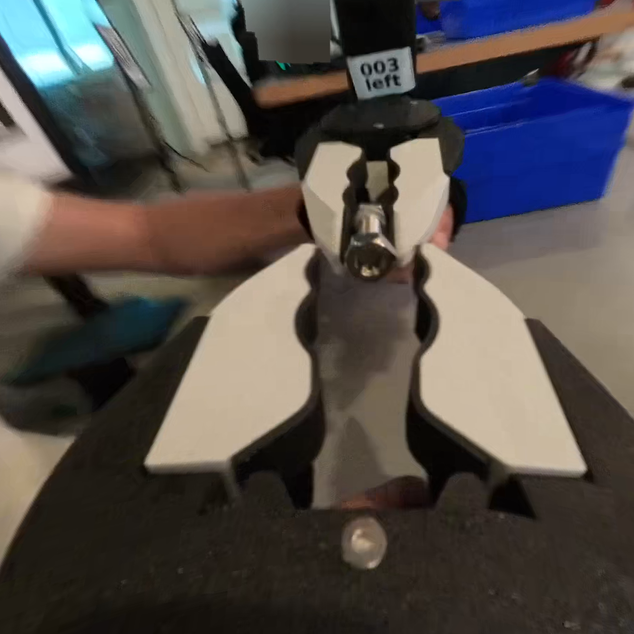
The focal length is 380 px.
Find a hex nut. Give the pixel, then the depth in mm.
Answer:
(368, 258), 139 mm

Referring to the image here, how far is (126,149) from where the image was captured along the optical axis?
4.11 metres

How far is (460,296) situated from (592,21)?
0.84 meters

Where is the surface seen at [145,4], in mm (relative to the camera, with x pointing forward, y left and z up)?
(4084, 1811, 3384)

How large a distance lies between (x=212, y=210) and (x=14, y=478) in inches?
11.25

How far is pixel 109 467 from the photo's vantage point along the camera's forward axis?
6.9 cm

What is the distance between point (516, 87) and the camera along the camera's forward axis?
1.560ft

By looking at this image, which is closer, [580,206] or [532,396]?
[532,396]

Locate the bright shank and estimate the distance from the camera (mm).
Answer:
[368,221], 155 mm

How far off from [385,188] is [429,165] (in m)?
0.04

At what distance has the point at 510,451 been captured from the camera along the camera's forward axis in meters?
0.06

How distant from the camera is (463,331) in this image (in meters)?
0.09

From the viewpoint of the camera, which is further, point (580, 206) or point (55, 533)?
point (580, 206)

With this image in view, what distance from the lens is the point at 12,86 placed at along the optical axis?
596 millimetres

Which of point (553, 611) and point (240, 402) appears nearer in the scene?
point (553, 611)

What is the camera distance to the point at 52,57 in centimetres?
400.7

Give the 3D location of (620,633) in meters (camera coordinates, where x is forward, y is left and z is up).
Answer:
(0.042, -0.034, -0.035)

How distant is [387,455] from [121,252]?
357 millimetres

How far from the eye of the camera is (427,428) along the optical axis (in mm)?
70
